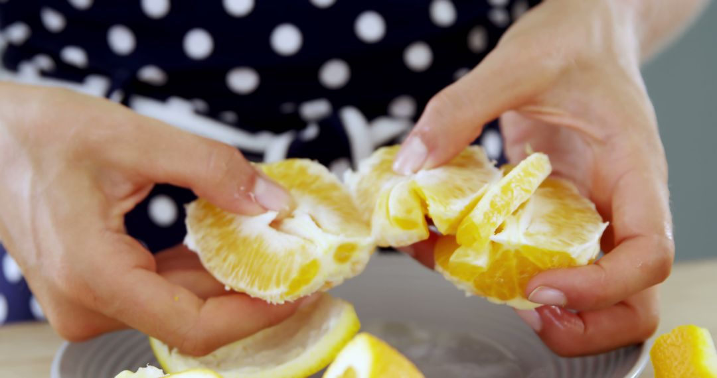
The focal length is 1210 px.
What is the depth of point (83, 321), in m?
0.456
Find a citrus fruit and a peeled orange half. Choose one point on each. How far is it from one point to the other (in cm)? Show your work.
Citrus fruit: pixel (287, 239), depth ≈ 43.3 cm
Peeled orange half: pixel (482, 219), depth ≈ 41.0 cm
Difference in the image plane ≈ 6.8 cm
Depth difference = 43.3 − 41.0 = 2.3 cm
Straight-line distance = √(difference in the image plane² + depth difference²) = √(6.8² + 2.3²) = 7.2 cm
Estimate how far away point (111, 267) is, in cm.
43.6
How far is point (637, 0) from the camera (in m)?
0.556
